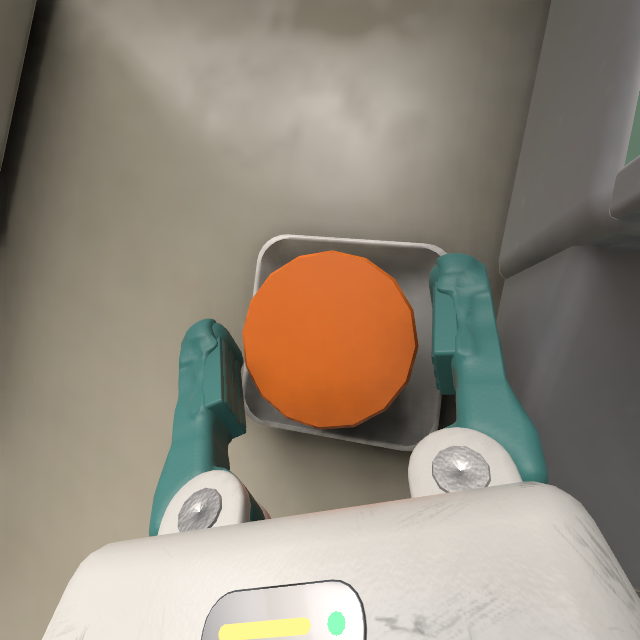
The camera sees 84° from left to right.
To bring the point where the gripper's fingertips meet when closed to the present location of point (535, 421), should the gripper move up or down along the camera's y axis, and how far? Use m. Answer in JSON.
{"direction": "down", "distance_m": 0.030}

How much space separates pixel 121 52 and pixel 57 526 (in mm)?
256

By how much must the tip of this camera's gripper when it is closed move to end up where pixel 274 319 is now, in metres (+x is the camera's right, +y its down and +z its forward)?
(-0.017, 0.002, -0.013)

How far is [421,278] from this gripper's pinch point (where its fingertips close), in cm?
4.9

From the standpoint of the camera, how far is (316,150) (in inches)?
6.55

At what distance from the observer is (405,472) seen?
0.152 m

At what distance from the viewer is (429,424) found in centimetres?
13.3

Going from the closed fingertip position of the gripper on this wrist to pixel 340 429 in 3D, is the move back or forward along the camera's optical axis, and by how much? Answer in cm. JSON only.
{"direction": "forward", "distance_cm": 1.8}

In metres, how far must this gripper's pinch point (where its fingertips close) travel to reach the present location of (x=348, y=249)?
0.035

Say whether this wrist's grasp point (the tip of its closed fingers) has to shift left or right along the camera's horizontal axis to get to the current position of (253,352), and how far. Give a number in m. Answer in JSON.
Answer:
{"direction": "left", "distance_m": 0.024}

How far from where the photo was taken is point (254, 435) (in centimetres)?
16.6

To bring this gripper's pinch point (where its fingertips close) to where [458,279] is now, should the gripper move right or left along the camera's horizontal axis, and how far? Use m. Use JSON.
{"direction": "right", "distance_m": 0.036}

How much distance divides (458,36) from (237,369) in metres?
0.172

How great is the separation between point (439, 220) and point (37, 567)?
269mm

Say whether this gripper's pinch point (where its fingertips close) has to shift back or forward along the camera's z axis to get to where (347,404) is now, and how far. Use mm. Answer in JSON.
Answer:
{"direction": "back", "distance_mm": 18}

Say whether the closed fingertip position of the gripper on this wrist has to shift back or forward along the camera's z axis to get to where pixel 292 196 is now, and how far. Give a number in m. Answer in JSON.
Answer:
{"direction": "forward", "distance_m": 0.045}

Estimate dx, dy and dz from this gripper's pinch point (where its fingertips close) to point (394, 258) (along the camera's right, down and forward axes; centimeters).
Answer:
(2.8, -2.3, 2.1)

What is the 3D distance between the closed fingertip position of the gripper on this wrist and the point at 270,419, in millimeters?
54

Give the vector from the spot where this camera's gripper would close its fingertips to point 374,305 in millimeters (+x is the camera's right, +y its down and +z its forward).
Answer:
(13, -2, -19)

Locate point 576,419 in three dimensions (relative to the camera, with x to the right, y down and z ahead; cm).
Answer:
(6.7, 2.6, 9.2)
